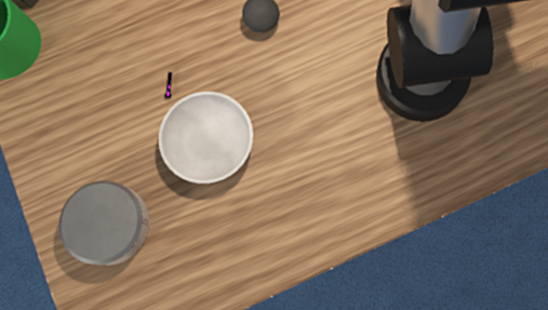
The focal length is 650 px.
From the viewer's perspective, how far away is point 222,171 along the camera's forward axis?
0.704 metres

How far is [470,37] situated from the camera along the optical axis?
0.569 meters

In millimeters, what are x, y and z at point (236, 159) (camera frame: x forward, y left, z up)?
(706, 40, -4)

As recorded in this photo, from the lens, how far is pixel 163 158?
0.693 meters

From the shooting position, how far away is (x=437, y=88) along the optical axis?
0.657 metres

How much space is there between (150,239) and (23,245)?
1005 millimetres

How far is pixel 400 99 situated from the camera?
2.233 ft

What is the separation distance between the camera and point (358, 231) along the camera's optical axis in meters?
0.692

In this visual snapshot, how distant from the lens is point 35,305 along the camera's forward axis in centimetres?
156.5

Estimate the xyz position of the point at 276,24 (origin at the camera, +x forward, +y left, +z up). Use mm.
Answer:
(724, -3, 146)

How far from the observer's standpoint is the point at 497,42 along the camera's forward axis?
2.365 ft
